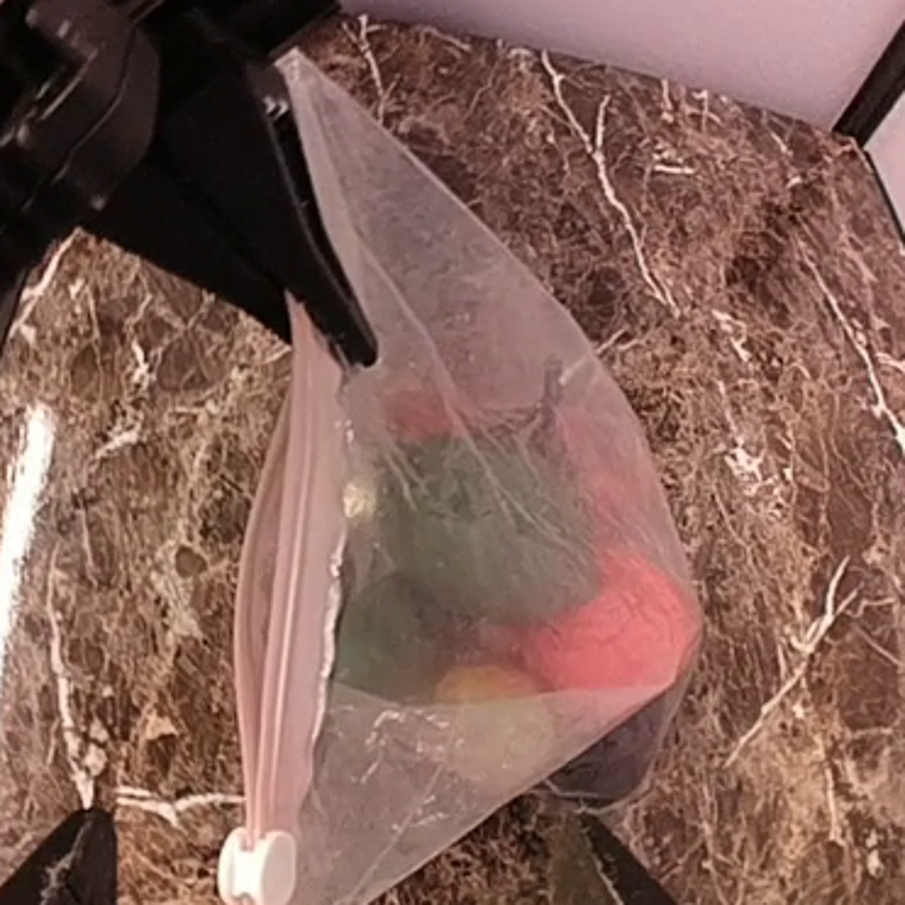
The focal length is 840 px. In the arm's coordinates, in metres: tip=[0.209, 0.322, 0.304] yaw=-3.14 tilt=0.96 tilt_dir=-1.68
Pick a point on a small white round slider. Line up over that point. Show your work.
Small white round slider: pixel (252, 874)
Going straight down, the gripper lands at: (283, 855)
Offset right in the picture ≈ -0.006 m
Offset up in the picture ≈ -0.005 m
Picture right, in the arm's axes = (cos(yaw), sin(yaw)) = (cos(-3.14), sin(-3.14)) = (-1.000, -0.002)
Picture up, in the arm's axes = (-sin(yaw), cos(yaw)) = (0.002, -1.000)
Move = offset right × picture right + offset up × picture up = -0.006 × (-1.000, -0.002) + (-0.005) × (0.002, -1.000) = (0.006, 0.005) m
Goal = tip + move = (0.209, 0.322) + (0.006, 0.005) = (0.215, 0.327) m
Distance to move = √(0.006² + 0.005²) = 0.008 m
Lined up before moving (within 0.02 m)? 0.008 < 0.02, so yes
